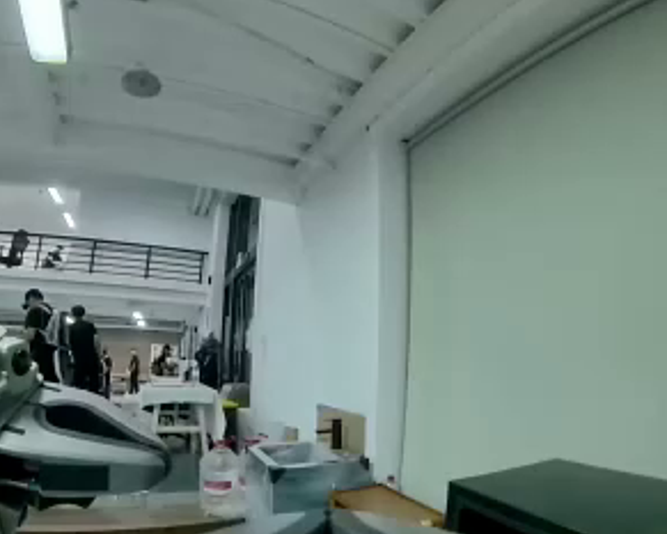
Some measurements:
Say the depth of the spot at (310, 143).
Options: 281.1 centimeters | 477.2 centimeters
281.1 centimeters
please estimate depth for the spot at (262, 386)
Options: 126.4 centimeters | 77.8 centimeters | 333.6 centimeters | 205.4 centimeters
333.6 centimeters
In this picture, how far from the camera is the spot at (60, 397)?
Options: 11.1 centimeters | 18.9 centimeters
18.9 centimeters
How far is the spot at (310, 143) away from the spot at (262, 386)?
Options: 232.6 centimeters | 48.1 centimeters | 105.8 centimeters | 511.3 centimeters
232.6 centimeters
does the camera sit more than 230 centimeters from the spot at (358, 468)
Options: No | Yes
No
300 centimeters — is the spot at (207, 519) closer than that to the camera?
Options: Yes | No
Yes
